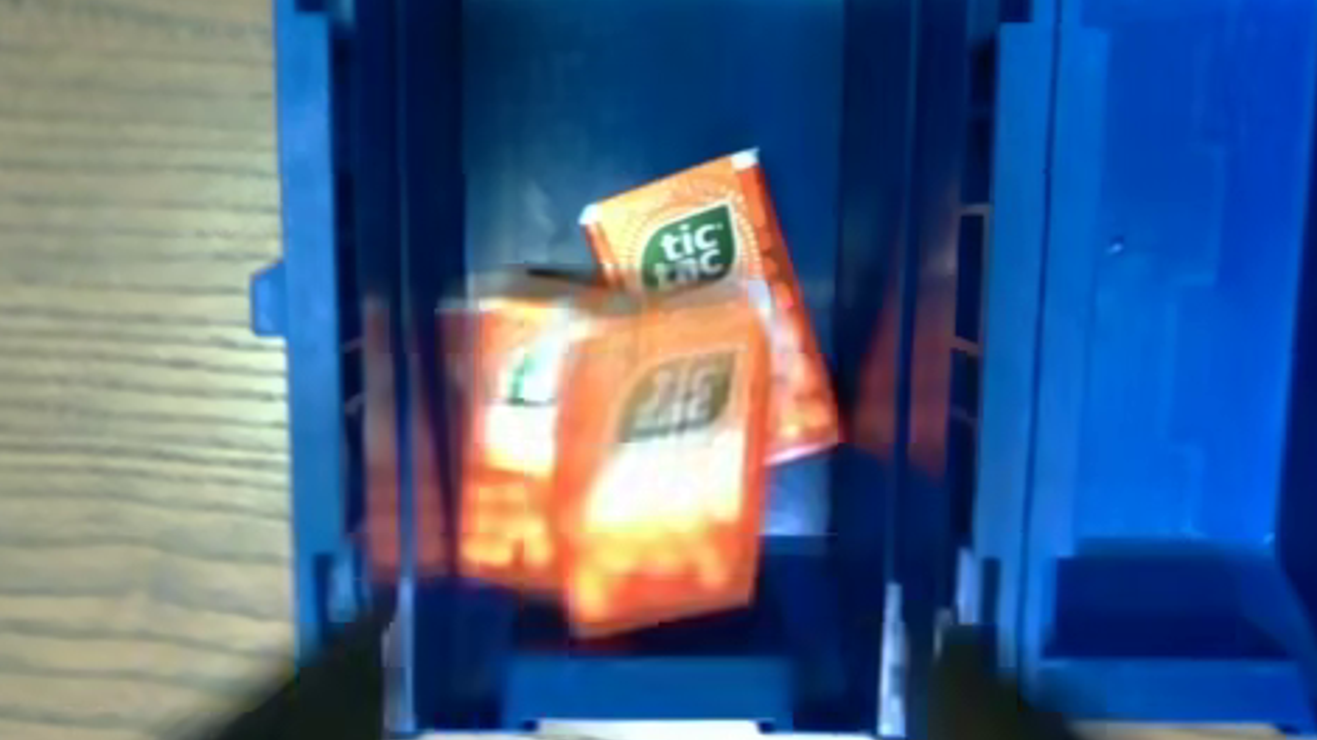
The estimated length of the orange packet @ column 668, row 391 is 6 centimetres.
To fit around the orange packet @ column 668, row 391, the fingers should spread 3 centimetres.
